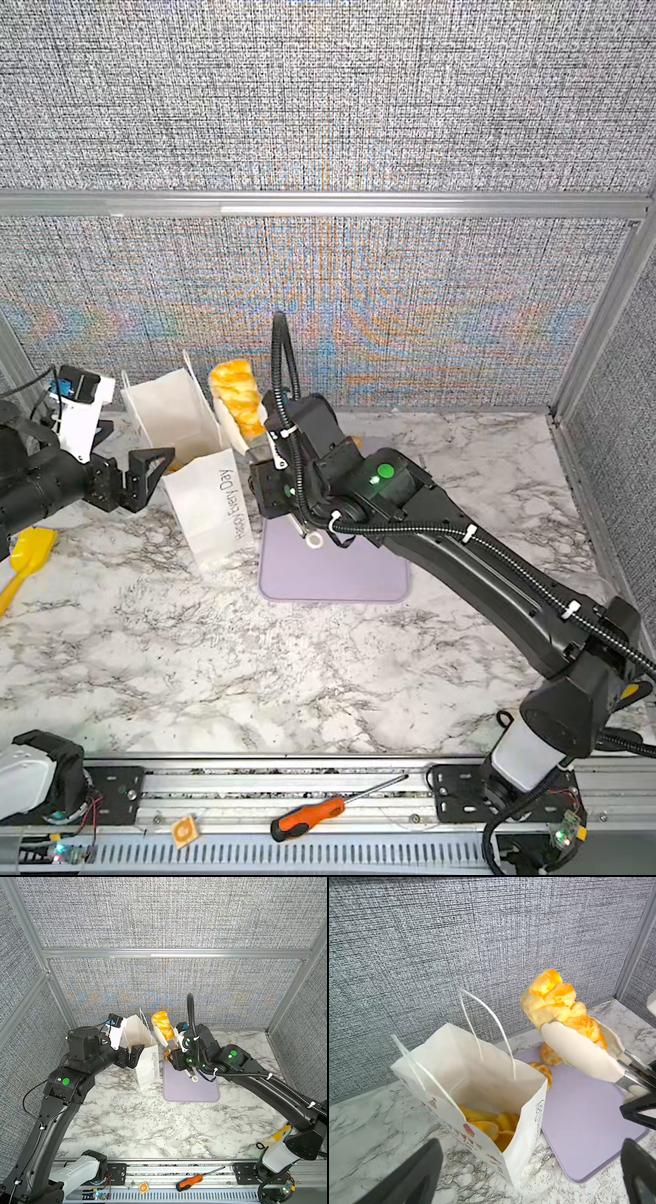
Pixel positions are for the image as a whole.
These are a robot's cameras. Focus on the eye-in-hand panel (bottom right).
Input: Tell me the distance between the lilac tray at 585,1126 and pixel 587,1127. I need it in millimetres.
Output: 6 mm.
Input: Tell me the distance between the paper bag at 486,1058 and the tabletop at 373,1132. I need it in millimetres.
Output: 387 mm.
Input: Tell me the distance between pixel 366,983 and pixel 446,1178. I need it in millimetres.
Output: 453 mm.
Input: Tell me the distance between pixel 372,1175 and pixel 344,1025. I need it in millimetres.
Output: 336 mm.
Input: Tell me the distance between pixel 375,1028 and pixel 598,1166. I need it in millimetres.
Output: 655 mm.
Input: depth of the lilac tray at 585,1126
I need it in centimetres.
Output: 44 cm.
